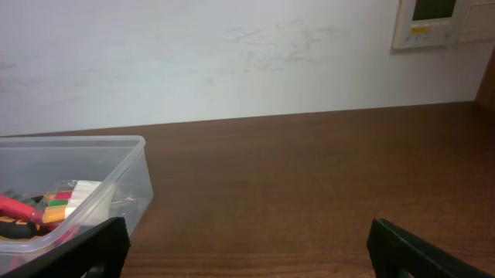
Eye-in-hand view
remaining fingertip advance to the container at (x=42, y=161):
27.4 centimeters
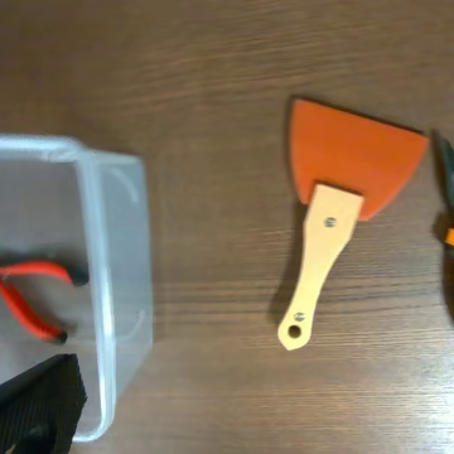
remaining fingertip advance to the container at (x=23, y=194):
24.7 centimeters
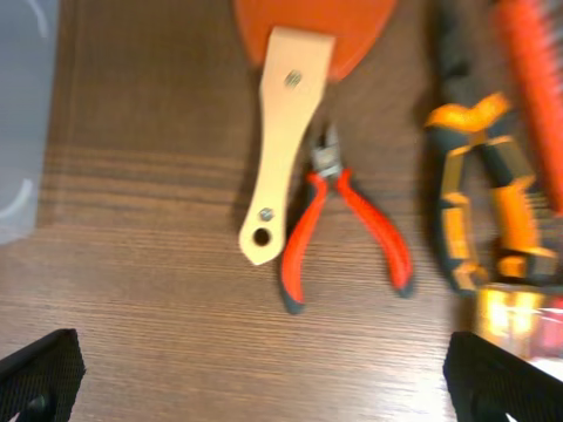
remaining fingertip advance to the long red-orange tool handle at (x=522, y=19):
14.8 centimeters
